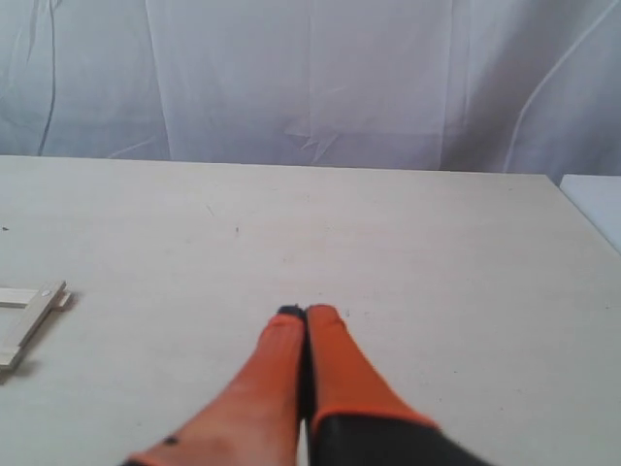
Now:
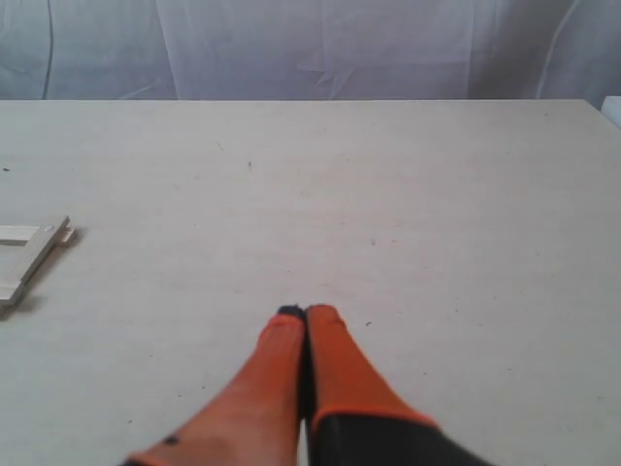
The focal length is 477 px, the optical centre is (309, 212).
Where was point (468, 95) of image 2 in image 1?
[441, 166]
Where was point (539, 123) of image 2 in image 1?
[504, 198]
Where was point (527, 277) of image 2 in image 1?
[486, 353]
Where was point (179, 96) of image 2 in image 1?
[172, 157]
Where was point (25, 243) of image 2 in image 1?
[24, 306]
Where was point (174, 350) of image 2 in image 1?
[162, 419]
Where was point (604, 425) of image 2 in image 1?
out of view
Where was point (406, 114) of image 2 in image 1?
[384, 183]
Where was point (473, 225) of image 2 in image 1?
[440, 299]
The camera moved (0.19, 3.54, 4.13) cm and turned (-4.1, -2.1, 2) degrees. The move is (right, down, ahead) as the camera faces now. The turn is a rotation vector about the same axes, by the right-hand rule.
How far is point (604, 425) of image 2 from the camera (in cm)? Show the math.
Same point in image 1: out of view, so can't triangulate
Depth ≈ 27.7 cm
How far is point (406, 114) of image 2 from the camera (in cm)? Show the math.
Same point in image 1: (384, 183)
Lens distortion: small
Corrected for the turn = (384, 183) rotated by (4.1, 2.1, -2) degrees = (401, 145)
Parallax in y = 145 - 114 = 31 px
Pixels from centre = 145 - 212 = -67 px
Depth = (focal length · move down - pixels from centre · move ahead) / parallax = (477 · 3.54 - (-67) · 4.13) / 31 = (1688.58 - (-276.71)) / 31 = 1965.29 / 31 = 63.4 cm
